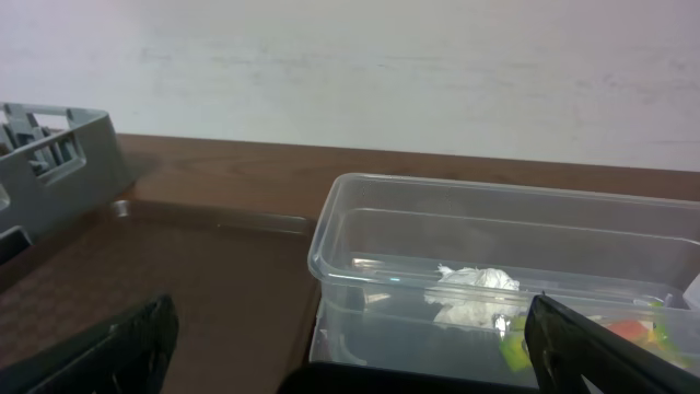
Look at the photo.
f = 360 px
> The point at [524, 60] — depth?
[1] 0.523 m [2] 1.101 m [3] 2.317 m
1
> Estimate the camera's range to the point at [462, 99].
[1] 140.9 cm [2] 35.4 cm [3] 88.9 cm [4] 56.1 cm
4
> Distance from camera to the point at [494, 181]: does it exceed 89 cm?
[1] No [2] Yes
1
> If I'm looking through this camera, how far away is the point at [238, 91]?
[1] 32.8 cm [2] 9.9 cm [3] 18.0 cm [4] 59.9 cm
4
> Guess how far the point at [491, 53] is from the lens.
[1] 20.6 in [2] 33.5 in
1
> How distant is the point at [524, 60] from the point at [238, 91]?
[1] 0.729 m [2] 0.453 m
2
